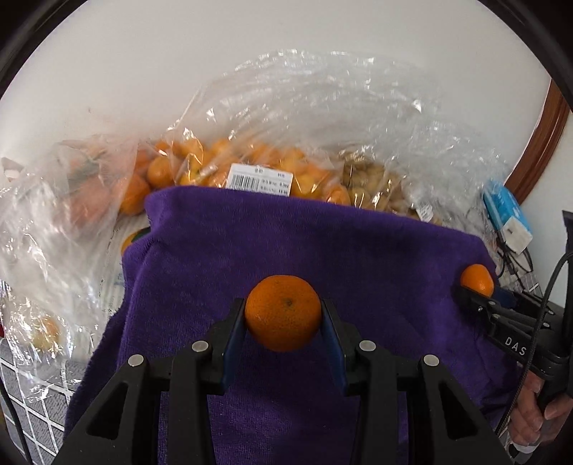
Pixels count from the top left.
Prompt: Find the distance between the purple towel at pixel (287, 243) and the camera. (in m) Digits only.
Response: 0.168

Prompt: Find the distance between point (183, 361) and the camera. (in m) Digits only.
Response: 0.064

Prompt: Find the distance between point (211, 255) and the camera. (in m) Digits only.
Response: 0.145

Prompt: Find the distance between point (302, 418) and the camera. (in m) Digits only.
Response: 0.102

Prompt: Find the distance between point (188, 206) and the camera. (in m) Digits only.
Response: 0.144

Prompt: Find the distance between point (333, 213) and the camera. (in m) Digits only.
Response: 0.165

